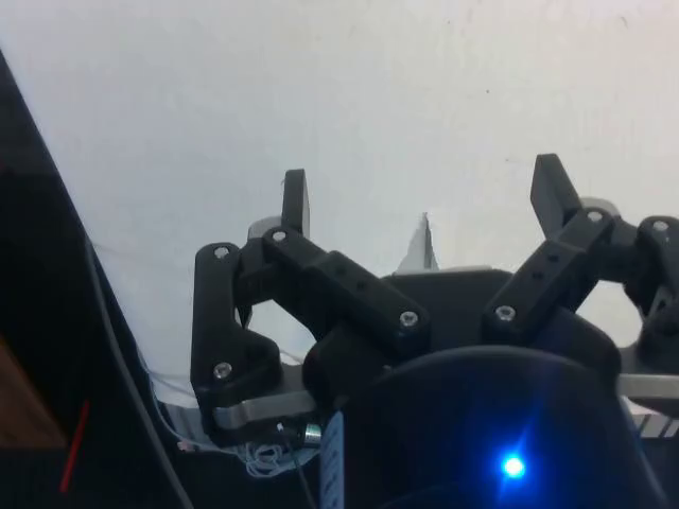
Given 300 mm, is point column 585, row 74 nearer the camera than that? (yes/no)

No

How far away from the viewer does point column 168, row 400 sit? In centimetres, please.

It's about 97.2 cm away.

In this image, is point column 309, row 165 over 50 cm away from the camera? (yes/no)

Yes

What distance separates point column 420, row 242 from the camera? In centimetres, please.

Roughly 73.5 cm.

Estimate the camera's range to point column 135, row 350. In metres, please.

About 0.966 m from the camera.

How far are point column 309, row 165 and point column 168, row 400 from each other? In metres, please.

Approximately 0.493 m.

